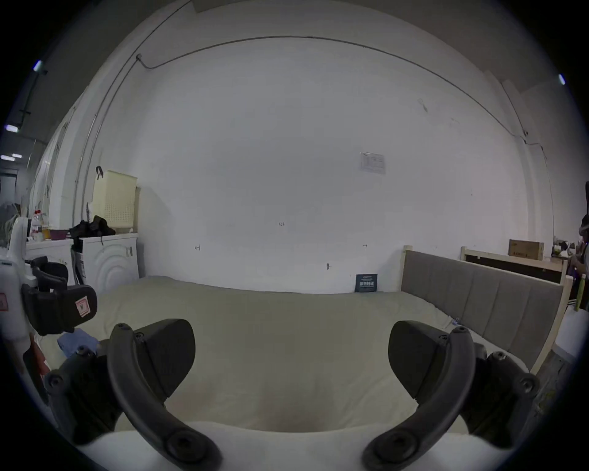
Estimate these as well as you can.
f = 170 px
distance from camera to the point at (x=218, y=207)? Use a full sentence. In this image, the depth of the point at (x=218, y=207) is roughly 1198 mm.
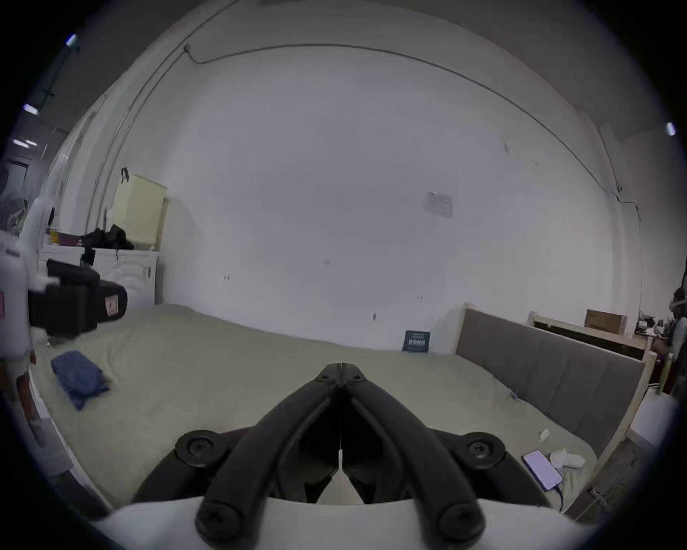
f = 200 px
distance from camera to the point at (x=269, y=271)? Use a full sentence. In this image, the depth of the point at (x=269, y=271) is roughly 1212 mm.
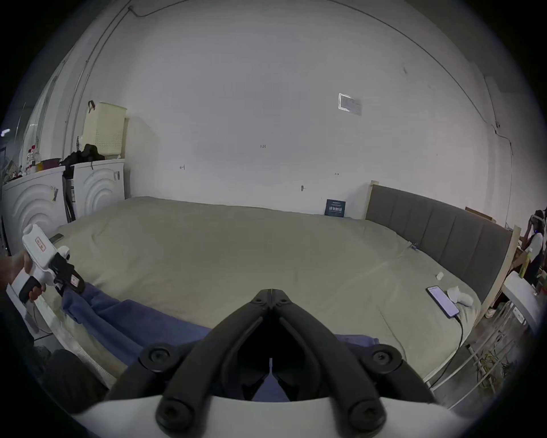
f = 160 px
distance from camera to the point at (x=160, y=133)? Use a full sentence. In this image, the depth of the point at (x=160, y=133) is roughly 1039 mm.
